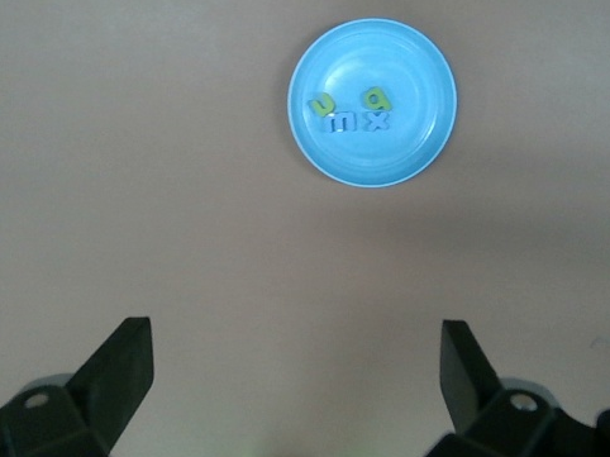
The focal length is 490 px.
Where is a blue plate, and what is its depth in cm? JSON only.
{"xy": [371, 87], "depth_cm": 59.7}
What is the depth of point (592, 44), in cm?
59.7
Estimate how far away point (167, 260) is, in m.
0.641
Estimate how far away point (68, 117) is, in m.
0.607
